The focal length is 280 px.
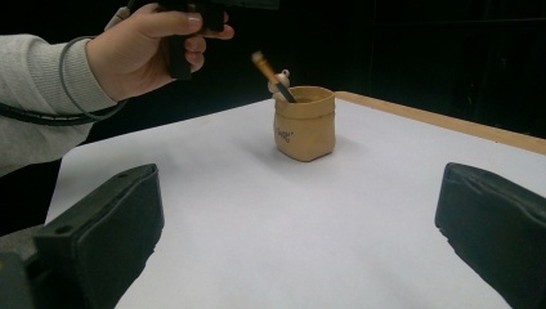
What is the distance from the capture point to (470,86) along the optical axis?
133.9cm

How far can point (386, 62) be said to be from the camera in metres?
1.494

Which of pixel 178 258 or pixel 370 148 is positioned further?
pixel 370 148

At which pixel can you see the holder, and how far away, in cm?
[305, 122], 33.0 cm

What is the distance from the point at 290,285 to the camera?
0.643 ft

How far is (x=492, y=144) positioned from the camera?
353mm

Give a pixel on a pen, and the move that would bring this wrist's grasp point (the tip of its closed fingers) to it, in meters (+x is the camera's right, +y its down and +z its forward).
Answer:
[274,76], offset (-0.006, -0.102, 0.230)

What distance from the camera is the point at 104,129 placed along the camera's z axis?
952mm

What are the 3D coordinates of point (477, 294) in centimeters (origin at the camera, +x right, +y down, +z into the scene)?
(13.2, 9.0, 17.9)

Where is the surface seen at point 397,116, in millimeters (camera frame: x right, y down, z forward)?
(208, -63, 467)

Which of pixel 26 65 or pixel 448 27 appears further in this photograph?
pixel 448 27

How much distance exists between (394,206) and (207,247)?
17.4 centimetres

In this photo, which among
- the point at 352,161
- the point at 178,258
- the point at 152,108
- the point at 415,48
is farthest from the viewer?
the point at 415,48

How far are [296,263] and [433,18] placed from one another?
1519 millimetres

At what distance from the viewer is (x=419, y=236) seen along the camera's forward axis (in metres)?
0.227

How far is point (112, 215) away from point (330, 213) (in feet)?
0.728

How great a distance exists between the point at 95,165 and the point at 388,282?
0.390m

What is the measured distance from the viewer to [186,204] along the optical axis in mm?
294

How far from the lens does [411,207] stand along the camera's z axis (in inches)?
10.20
